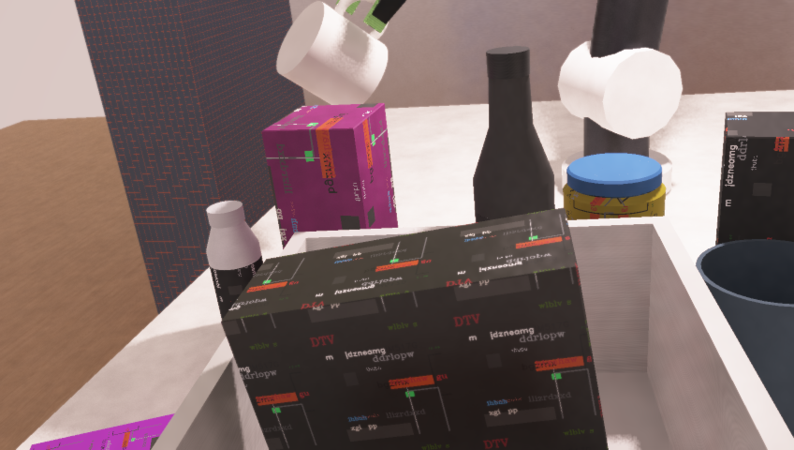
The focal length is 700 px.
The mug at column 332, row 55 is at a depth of sixty-eight centimetres.
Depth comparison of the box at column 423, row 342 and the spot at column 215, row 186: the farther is the spot at column 215, row 186.
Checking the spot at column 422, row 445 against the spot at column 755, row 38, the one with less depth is the spot at column 422, row 445.
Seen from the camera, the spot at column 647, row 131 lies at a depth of seventy-nine centimetres.
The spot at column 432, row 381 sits thirty-one centimetres from the camera.
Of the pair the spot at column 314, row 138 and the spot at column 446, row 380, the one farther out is the spot at column 314, row 138.
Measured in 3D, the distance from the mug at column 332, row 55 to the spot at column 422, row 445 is forty-five centimetres.
